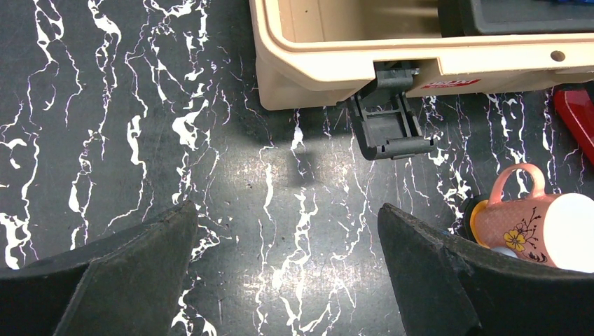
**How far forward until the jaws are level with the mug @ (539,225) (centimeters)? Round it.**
7 cm

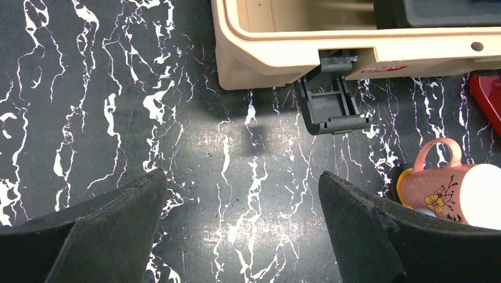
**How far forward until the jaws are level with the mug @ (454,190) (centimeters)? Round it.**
6 cm

